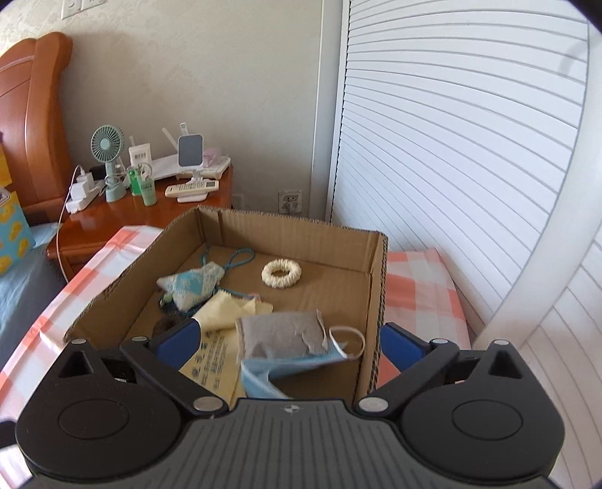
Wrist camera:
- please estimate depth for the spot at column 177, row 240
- 33.9 cm
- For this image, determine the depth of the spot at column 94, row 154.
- 59.4 cm
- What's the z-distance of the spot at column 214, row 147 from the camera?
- 83.9 cm
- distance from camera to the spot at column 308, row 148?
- 89.7 cm
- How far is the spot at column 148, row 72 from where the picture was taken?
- 63.3 cm
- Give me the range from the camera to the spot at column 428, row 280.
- 35.8 cm
